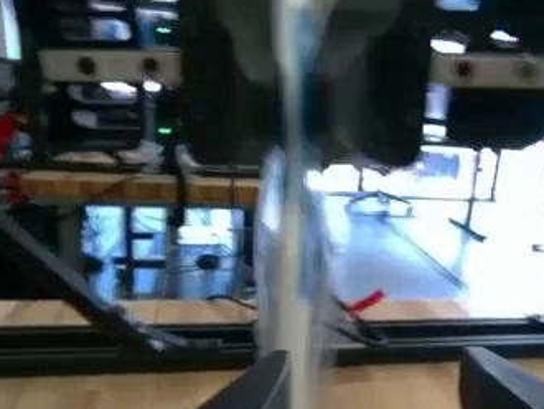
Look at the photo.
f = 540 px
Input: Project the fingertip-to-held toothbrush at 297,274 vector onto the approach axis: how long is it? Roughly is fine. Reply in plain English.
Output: The forward distance from the fingertips along the gripper's axis to the held toothbrush at 297,274 is 4 cm.
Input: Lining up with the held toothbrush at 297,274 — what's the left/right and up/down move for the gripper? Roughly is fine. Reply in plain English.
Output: The planar move that aligns the end effector with the held toothbrush at 297,274 is 2 cm to the left and 1 cm up.
